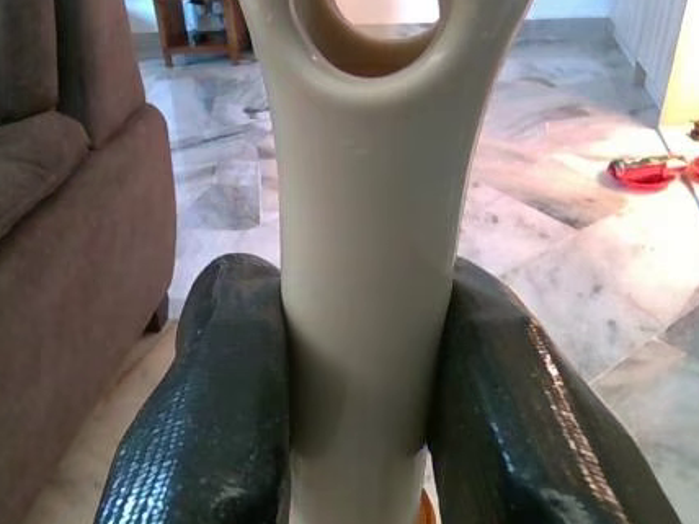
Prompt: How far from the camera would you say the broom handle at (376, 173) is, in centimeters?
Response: 6.5 centimeters.

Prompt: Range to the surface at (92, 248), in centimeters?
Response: 91.5 centimeters.

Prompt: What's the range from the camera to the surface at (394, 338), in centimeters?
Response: 7.6 centimeters.

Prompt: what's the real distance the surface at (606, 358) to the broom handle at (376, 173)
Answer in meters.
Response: 1.207 meters.

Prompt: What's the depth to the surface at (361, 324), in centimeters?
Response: 7.5 centimeters.

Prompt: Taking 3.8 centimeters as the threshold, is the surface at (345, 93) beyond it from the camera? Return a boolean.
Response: True

